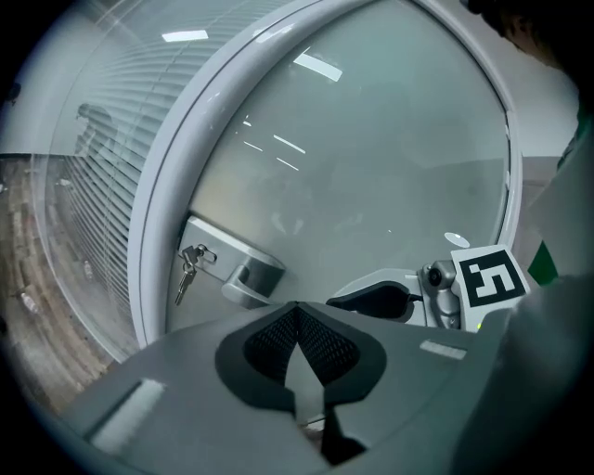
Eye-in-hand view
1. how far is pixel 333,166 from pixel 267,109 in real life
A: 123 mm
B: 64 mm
A: 123 mm
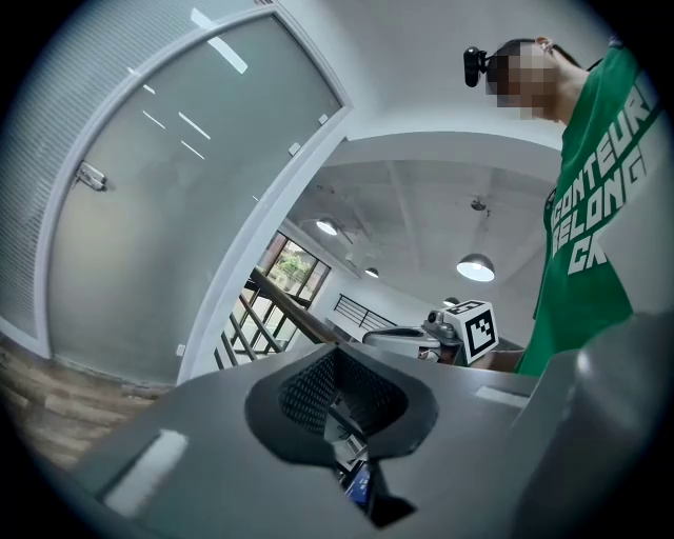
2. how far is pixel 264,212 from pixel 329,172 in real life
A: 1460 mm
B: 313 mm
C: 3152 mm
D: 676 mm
C: 3152 mm
